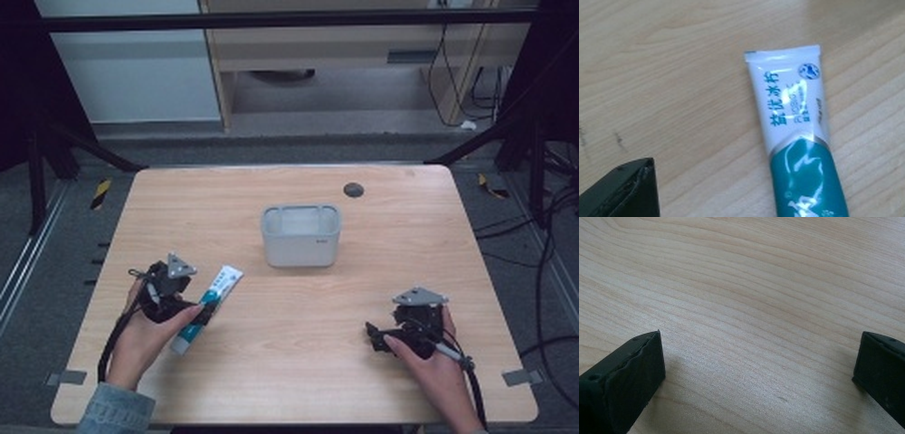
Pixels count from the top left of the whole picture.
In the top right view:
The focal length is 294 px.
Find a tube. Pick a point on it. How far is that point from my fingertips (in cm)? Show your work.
Where the fingertips would meet: at (777, 173), depth ≈ 11.4 cm
Tube: at (808, 194), depth ≈ 13.4 cm
Forward = object depth - fingertip depth = 13.4 - 11.4 = 2.0 cm
Right of the fingertips ≈ 1.6 cm
Down from the fingertips ≈ 1.1 cm
Distance = √(forward² + right² + down²) = √(2.0² + 1.6² + 1.1²) = 2.8 cm
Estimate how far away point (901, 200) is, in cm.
14.8
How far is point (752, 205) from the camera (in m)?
0.156
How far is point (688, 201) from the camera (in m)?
0.161
